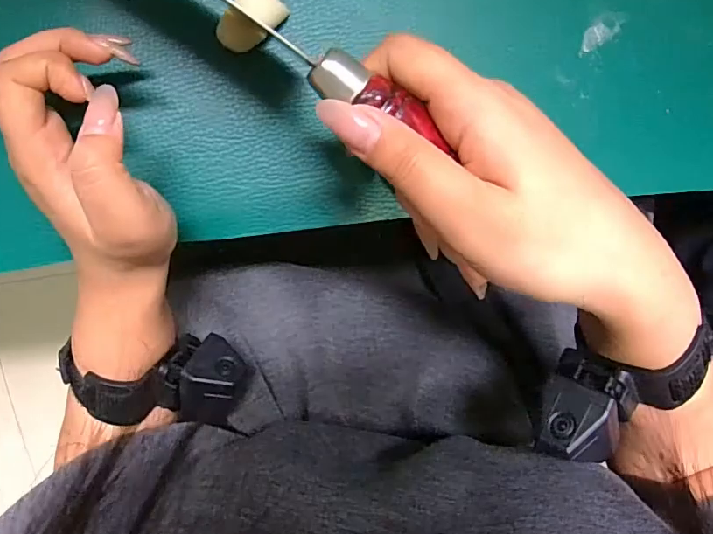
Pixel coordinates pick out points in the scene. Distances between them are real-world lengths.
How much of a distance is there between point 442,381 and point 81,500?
0.715 ft

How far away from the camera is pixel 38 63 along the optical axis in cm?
16.9

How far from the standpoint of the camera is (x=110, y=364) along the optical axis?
0.256 m

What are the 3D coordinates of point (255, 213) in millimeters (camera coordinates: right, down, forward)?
(-52, -28, 277)

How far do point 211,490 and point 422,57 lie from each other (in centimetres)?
19.0

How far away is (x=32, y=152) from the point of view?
0.588 ft

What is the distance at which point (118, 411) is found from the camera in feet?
0.893

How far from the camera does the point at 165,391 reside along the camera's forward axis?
0.941 feet

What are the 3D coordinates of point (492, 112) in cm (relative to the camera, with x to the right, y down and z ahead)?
(4.6, -5.1, 17.0)

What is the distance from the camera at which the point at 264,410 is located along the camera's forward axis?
1.051 feet

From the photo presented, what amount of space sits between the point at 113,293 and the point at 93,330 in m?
0.030

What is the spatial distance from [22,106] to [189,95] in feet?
0.334

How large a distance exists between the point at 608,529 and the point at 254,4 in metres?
0.280

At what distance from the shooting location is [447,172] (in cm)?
17.4

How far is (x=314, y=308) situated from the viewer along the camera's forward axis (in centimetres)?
33.8

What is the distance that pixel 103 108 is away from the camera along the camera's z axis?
179 mm

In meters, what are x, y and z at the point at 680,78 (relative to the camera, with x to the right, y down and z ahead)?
(0.221, -0.123, 0.295)

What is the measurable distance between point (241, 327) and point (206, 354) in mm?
83
